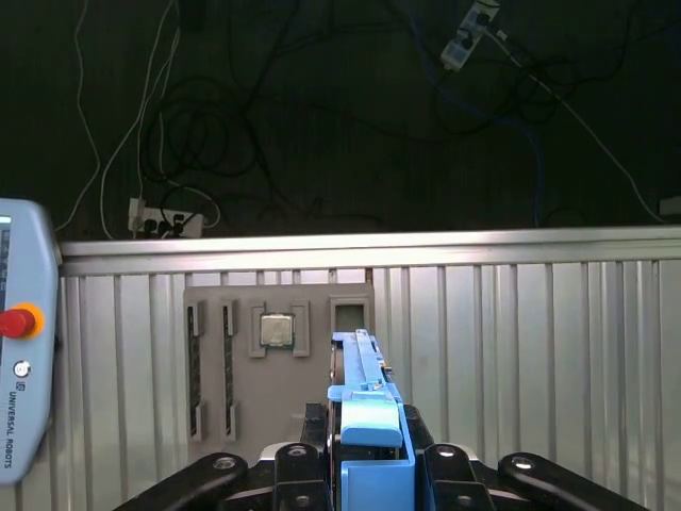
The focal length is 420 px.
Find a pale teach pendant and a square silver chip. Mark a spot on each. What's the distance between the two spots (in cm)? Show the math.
Pale teach pendant: pixel (22, 340), depth ~ 42.5 cm
Square silver chip: pixel (278, 331), depth ~ 44.1 cm
Difference in the image plane ~ 25.9 cm
Depth difference = 44.1 - 42.5 = 1.6 cm
Distance = sqrt(difference in the image plane**2 + depth difference**2) = sqrt(25.9**2 + 1.6**2) = 25.9 cm
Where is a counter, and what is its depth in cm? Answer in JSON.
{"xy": [533, 340], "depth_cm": 46.1}
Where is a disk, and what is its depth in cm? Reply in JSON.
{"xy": [363, 375], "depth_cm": 16.6}
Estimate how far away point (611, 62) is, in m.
1.28
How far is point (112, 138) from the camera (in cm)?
129.0
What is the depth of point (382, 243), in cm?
46.1
